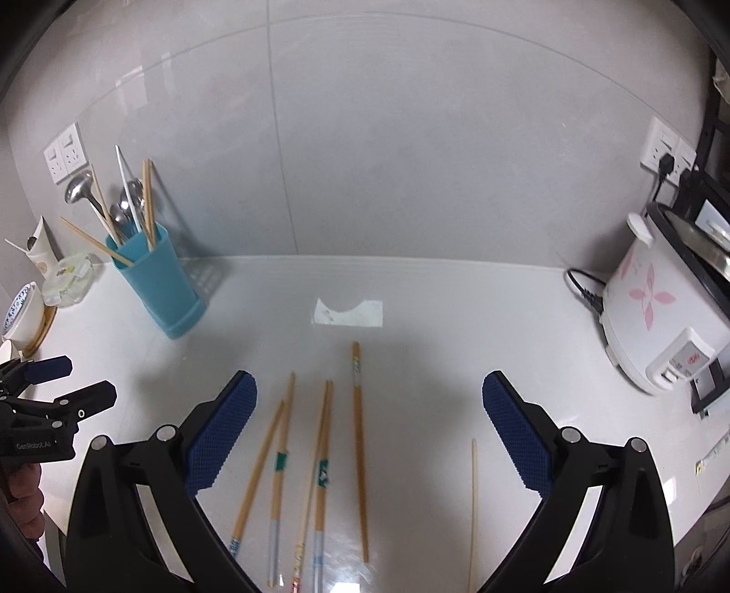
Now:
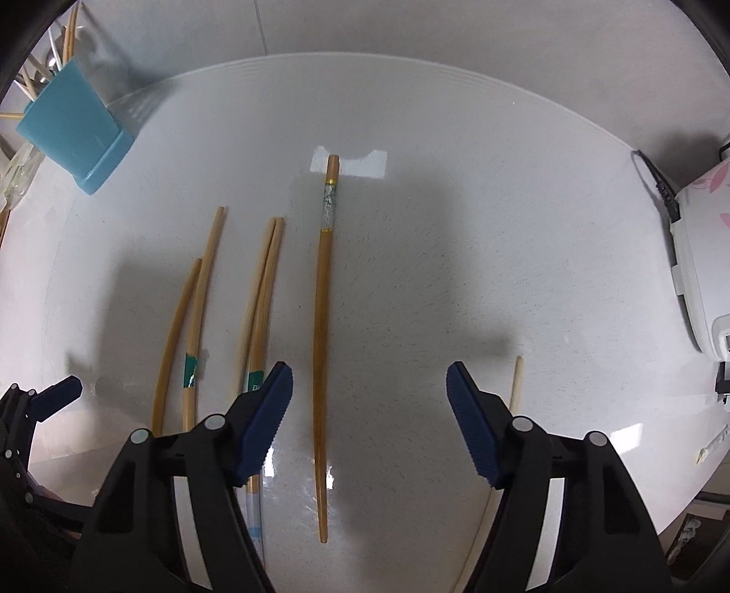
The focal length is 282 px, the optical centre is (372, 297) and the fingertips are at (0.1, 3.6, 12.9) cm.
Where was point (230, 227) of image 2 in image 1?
[298, 384]
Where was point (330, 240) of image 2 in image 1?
[360, 391]
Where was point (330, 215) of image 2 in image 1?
[359, 378]
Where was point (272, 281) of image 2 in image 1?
[329, 413]
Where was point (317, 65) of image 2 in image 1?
[334, 265]
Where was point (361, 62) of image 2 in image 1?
[363, 262]
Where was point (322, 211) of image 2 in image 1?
[352, 374]
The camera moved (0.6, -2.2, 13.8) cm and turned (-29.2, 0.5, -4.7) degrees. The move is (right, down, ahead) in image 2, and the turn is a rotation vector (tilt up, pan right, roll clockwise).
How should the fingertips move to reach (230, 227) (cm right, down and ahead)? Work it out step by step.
In image 1: (298, 384)
Lens distortion: too large to triangulate
Depth by eye ≈ 15.6 cm
Right of the camera ≈ -8.9 cm
Down from the camera ≈ -4.3 cm
From the fingertips = (right, down, depth) - fingertips = (-8.9, -4.3, 15.6) - (0.1, 3.6, 12.9) = (-9.0, -7.9, 2.7) cm
Would the fingertips close on that exact spot? no
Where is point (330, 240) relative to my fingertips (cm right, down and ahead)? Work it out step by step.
In image 1: (360, 391)
Lens distortion: small
With the camera's turn undone = (360, 391) rotated by (29.2, -0.5, 4.7) degrees = (356, 242)
Shift in x = 356 - 330 = 26 px
Pixels from centre = 356 - 372 = -16 px
Depth = (focal length × move right - pixels from centre × move ahead) / shift = (282 × 0.6 - (-16) × 13.8) / 26 = (169.2 - (-220.8)) / 26 = 390 / 26 = 15.0 cm
Right of the camera = (x - centre x) × depth / focal length = (330 - 372) × 15.0 / 282 = -2.2 cm
Down from the camera = (y - centre y) × depth / focal length = (240 - 297) × 15.0 / 282 = -3.0 cm
From the fingertips = (right, down, depth) - fingertips = (-2.2, -3.0, 15.0) - (0.1, 3.6, 12.9) = (-2.3, -6.6, 2.1) cm
Would the fingertips close on that exact spot? no
